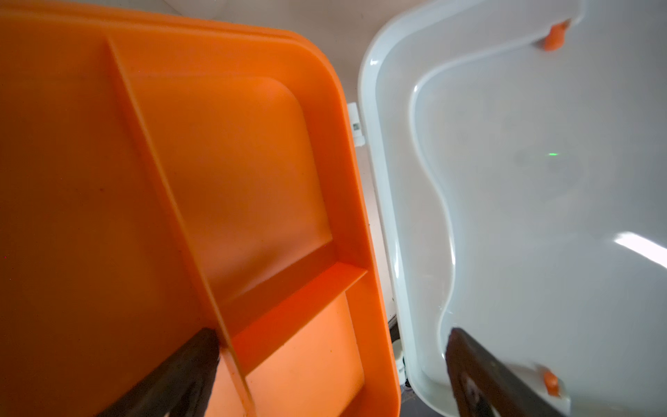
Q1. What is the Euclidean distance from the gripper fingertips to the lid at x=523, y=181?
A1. 11.7 centimeters

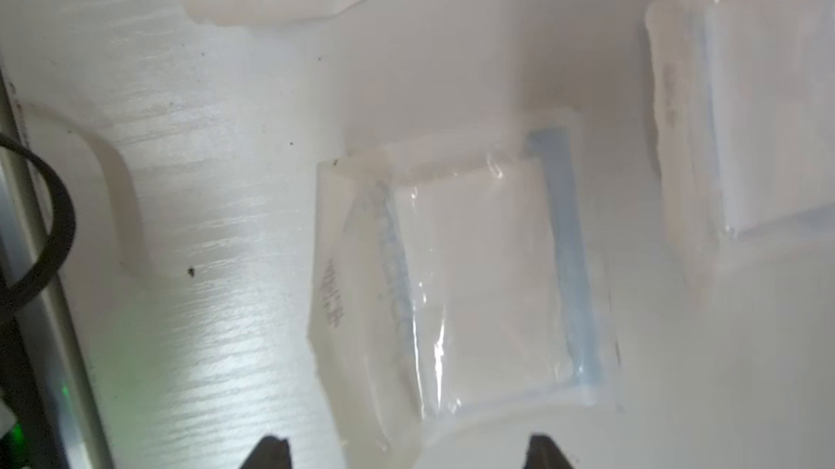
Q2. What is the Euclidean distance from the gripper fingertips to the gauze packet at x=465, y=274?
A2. 7.5 centimeters

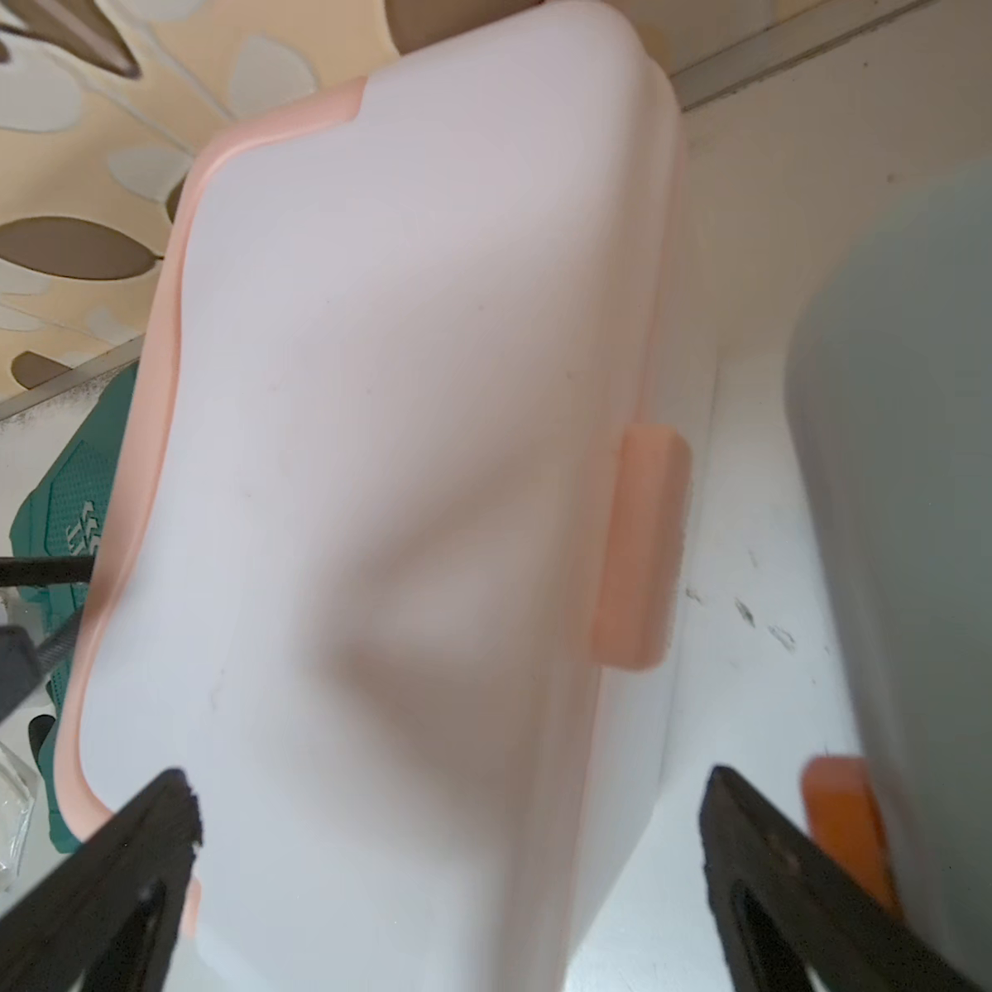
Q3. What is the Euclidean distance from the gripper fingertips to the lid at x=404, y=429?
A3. 6.8 centimeters

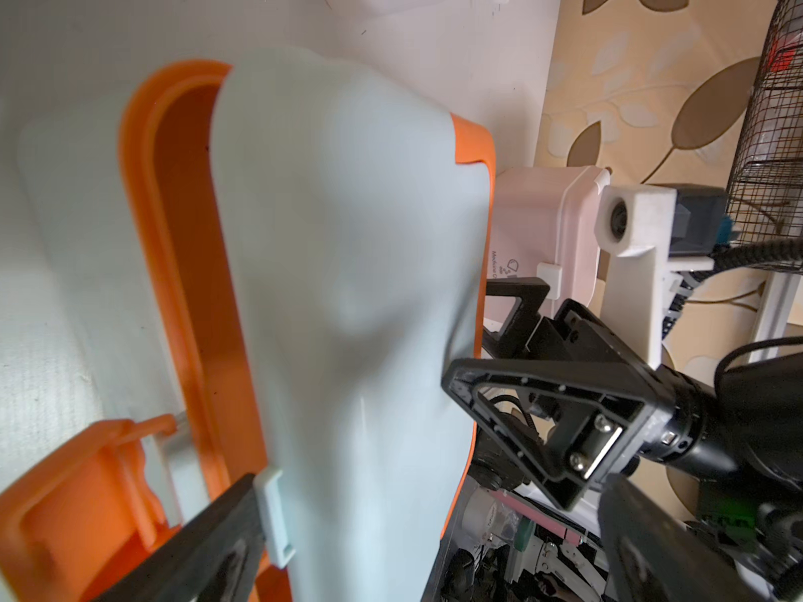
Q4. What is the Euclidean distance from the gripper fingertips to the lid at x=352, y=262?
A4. 6.4 centimeters

